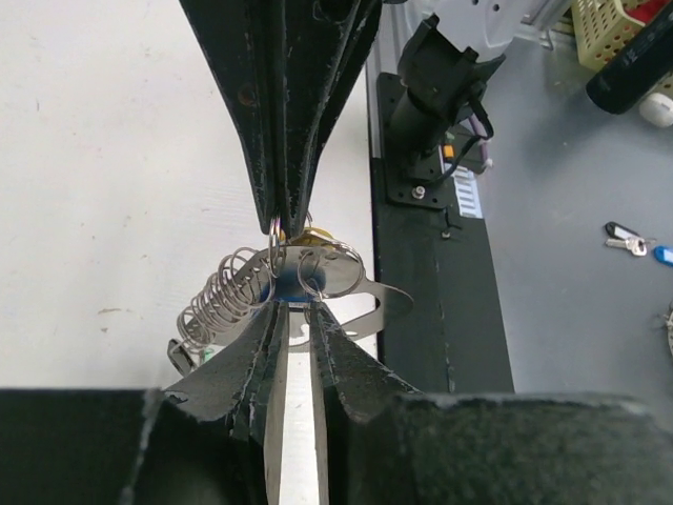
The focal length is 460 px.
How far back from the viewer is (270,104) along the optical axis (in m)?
0.120

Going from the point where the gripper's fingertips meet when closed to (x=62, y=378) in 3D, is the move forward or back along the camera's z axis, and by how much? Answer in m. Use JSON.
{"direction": "forward", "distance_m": 0.181}

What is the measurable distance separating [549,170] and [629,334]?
0.700ft

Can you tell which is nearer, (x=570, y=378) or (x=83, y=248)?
(x=83, y=248)

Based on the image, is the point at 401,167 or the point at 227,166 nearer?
the point at 227,166

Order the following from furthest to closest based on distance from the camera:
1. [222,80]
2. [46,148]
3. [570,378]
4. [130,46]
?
[130,46]
[570,378]
[46,148]
[222,80]

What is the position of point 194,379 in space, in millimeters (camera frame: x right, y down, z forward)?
(-26, 23, 82)

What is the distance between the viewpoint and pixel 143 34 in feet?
1.667

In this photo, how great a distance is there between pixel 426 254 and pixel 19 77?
0.452 m

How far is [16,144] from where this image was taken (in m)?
0.403

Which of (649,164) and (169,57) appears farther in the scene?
(649,164)

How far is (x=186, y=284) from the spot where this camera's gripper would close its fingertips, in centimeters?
27.0

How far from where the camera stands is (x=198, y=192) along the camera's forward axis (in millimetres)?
436

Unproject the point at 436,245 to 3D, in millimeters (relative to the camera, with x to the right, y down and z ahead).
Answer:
(104, -7, 486)

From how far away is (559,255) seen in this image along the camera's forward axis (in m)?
0.532

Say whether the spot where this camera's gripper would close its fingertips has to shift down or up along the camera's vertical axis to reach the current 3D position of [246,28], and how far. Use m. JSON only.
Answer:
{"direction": "up", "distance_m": 0.071}

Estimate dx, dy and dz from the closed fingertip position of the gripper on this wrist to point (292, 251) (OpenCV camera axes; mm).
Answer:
(-2, -20, 7)

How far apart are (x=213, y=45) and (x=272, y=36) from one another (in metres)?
0.015

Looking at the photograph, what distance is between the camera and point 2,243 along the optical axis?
0.360 metres

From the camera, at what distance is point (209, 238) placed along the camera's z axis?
41.7 cm

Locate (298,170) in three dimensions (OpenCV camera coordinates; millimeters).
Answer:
(-12, -24, 134)

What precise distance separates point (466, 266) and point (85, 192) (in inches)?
14.96

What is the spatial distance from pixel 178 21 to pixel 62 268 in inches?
13.30

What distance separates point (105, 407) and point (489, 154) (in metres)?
0.596

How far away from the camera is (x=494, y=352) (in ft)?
1.473

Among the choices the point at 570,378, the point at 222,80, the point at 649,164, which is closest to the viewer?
the point at 222,80

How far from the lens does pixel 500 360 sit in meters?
0.447
